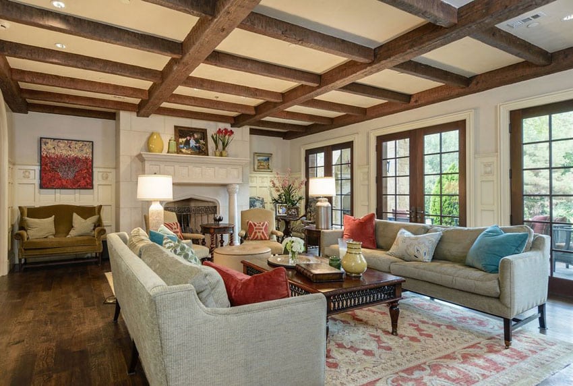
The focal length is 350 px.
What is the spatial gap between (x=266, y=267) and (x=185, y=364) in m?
1.86

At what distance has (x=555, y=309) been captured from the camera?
3357 mm

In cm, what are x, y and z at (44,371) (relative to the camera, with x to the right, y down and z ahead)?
(-153, 113, 220)

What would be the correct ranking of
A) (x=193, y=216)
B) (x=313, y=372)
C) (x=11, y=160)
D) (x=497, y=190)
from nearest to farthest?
(x=313, y=372) → (x=497, y=190) → (x=11, y=160) → (x=193, y=216)

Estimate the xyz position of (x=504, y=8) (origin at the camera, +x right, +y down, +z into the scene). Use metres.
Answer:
(1.54, -1.30, 2.46)

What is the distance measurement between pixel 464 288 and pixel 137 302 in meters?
2.53

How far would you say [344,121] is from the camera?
6434 mm

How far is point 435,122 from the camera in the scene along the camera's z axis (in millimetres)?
5047

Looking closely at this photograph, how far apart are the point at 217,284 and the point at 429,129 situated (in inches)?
179

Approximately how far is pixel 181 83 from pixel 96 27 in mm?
1308

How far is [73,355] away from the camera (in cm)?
243

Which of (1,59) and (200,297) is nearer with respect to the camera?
(200,297)

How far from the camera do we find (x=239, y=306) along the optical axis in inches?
60.2

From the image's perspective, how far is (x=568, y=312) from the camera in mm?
3252

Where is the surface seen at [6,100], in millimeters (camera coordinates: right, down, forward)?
(-3852, -1275, 4797)

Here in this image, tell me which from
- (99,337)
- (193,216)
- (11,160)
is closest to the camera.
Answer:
(99,337)

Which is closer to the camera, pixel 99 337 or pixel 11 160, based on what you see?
pixel 99 337

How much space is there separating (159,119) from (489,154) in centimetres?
511

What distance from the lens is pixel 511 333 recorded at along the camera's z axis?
269 cm

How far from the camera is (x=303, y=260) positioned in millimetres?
3305

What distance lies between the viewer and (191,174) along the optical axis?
609 cm

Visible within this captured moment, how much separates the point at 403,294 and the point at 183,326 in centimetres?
305

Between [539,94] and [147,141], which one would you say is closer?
[539,94]
